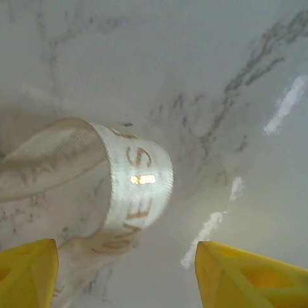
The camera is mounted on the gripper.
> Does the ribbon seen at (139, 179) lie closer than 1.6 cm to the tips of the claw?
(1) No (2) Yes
1
